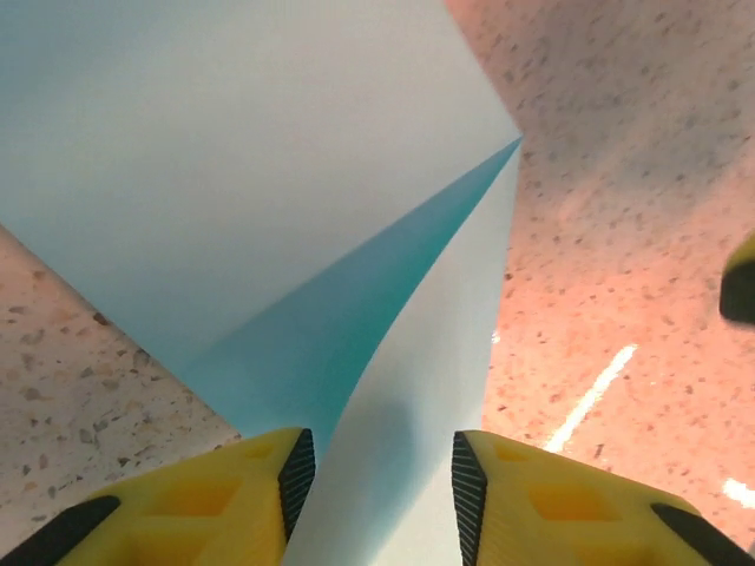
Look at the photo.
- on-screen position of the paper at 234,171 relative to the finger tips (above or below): above
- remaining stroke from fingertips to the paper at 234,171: 4.2 cm
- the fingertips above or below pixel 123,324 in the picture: below
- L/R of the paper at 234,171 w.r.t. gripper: left
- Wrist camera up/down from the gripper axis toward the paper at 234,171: up
